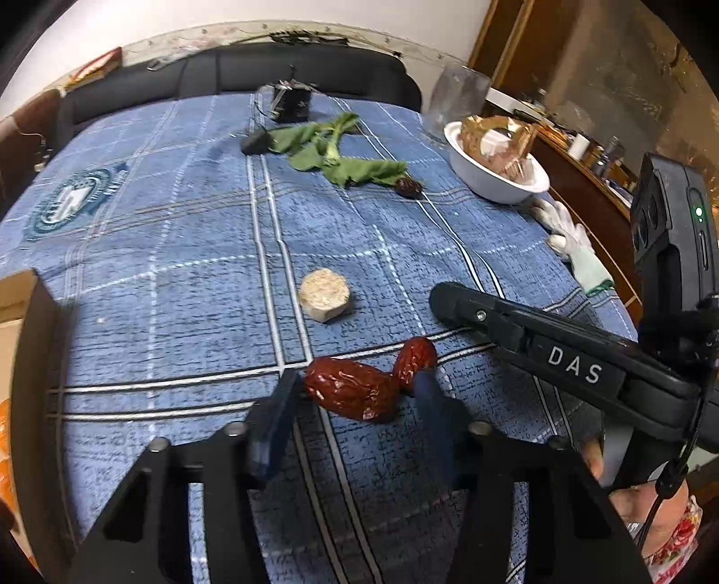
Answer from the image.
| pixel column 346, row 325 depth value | 0.15 m |
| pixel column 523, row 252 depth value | 0.25 m |
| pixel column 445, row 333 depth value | 0.17 m |
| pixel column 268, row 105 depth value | 0.36 m |
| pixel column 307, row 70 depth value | 0.82 m |
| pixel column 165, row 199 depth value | 0.18 m |
